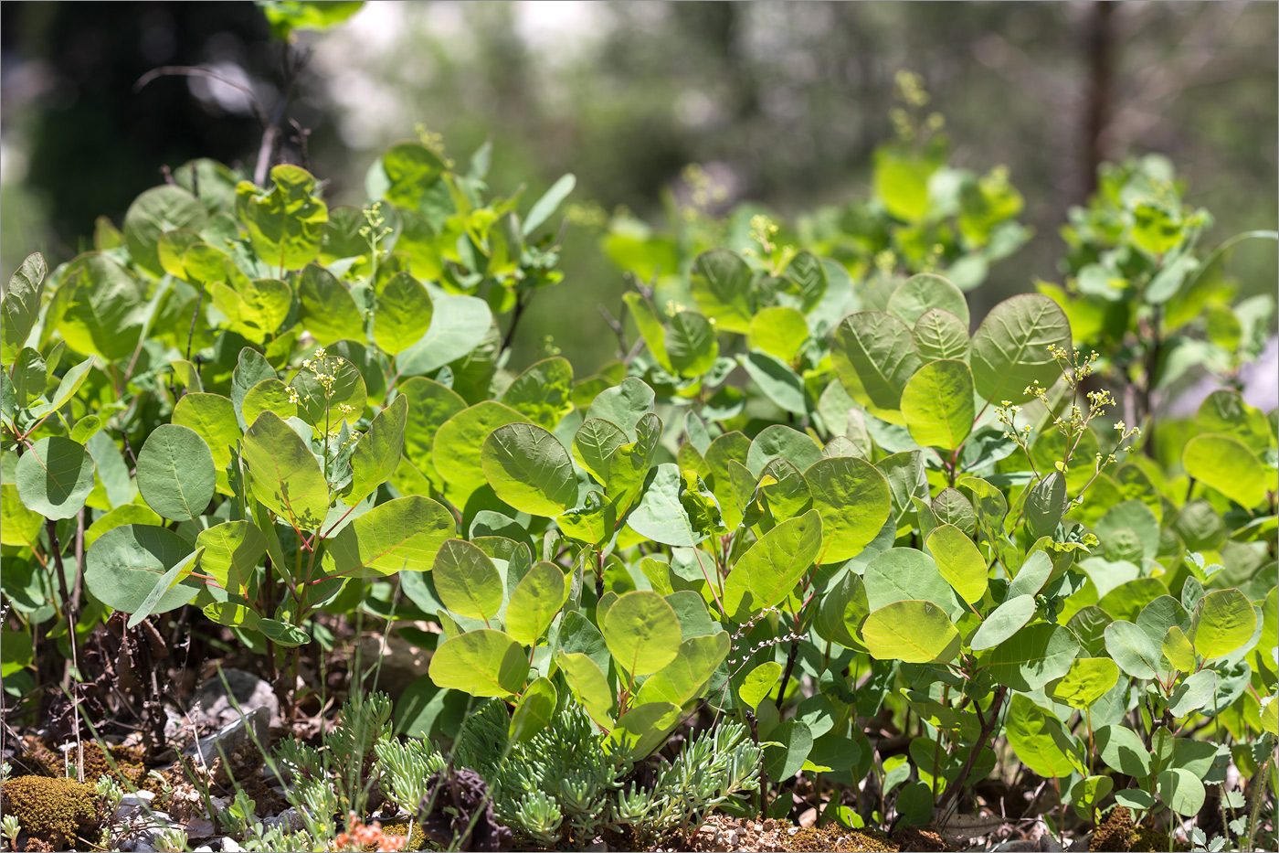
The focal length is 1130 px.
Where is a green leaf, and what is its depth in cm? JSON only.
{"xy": [393, 539], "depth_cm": 47.5}
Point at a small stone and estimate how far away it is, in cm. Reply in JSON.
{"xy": [242, 693], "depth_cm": 58.0}
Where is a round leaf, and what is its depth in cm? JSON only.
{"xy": [137, 568], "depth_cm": 48.3}
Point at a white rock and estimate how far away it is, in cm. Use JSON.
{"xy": [234, 735], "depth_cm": 53.5}
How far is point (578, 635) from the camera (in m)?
0.47
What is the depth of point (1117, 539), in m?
0.58
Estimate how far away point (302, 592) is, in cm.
49.0
